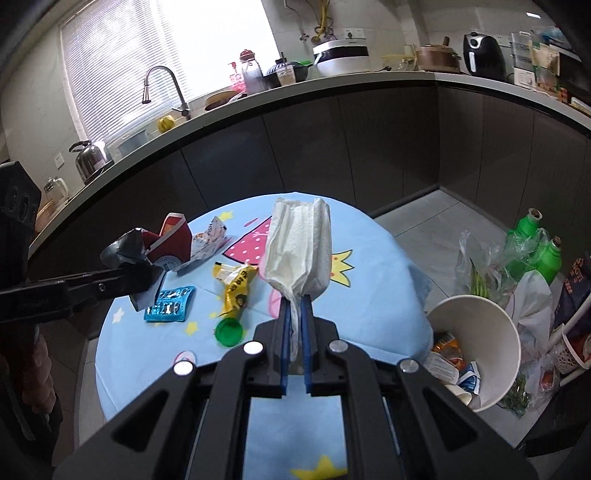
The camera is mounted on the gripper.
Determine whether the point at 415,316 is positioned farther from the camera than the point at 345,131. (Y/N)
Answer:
N
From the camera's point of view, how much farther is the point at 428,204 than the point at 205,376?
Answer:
Approximately 46.2 inches
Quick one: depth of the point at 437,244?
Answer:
Approximately 39.3 inches
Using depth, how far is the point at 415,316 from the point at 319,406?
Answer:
Approximately 5.4 inches
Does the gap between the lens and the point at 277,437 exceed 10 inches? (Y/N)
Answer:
N
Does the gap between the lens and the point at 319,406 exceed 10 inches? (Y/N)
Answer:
N
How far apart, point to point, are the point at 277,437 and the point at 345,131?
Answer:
Approximately 41.7 inches
